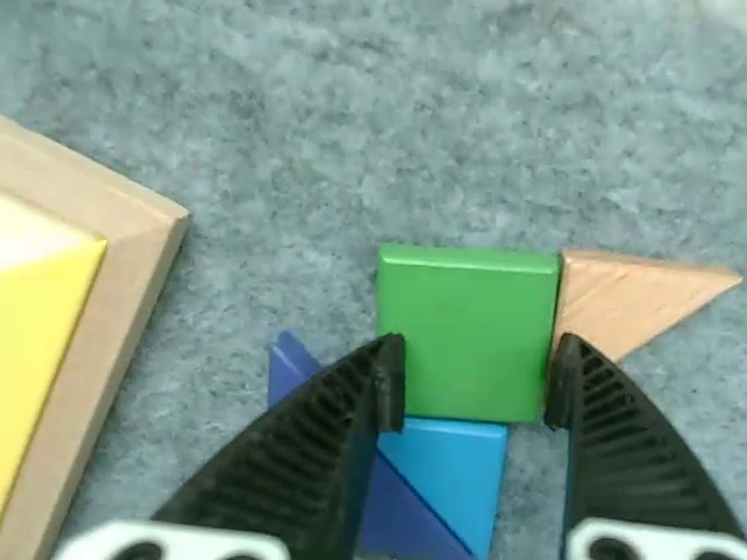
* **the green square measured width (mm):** 34
